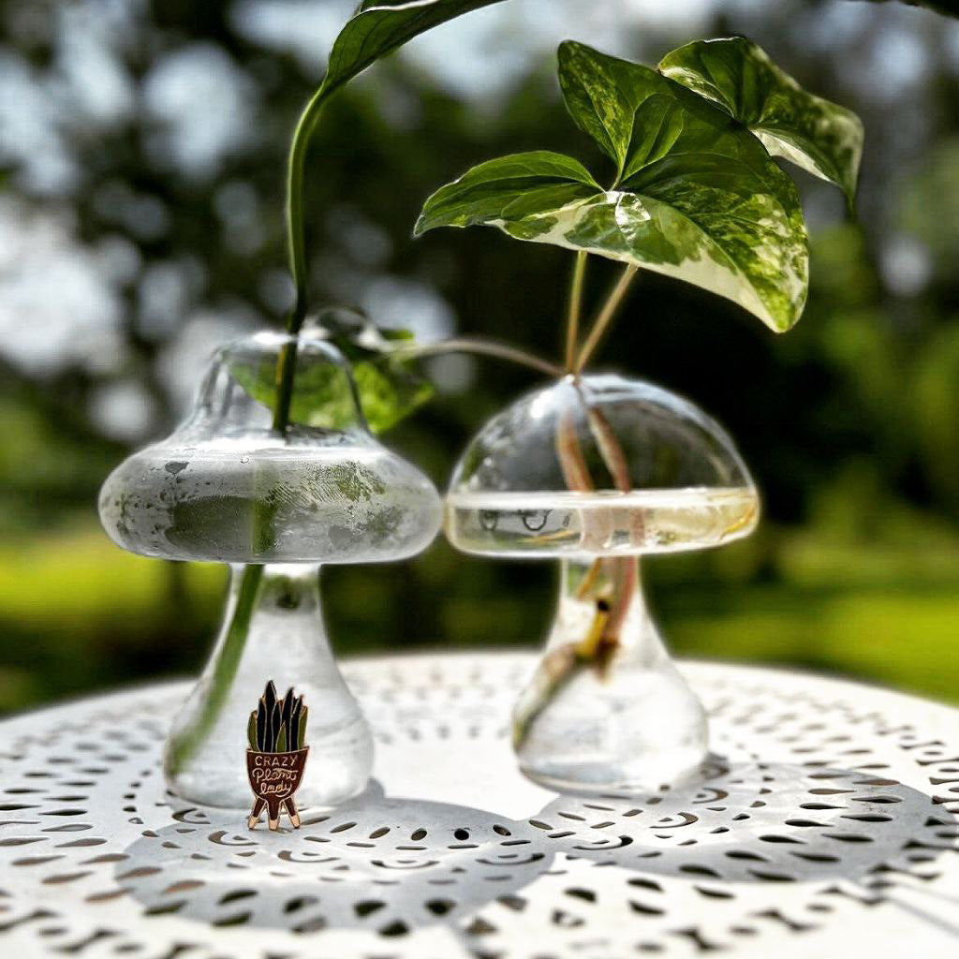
measured depth of the long green stem at [280, 425]	33.0 cm
Distance (point [615, 420], the long green stem at [280, 425])	7.5 cm
d(the plant cutting at [635, 429], the plant-shaped enamel pin at [275, 755])	10.7 cm
the plant-shaped enamel pin at [275, 755] depth value	30.8 cm
depth of point [615, 420]	34.7 cm
lens-to-plant cutting at [635, 429] distance	34.7 cm
measured distance point [372, 357] to point [253, 418]	5.8 cm
nearer the camera, point [404, 499] or point [372, 357]	Point [404, 499]
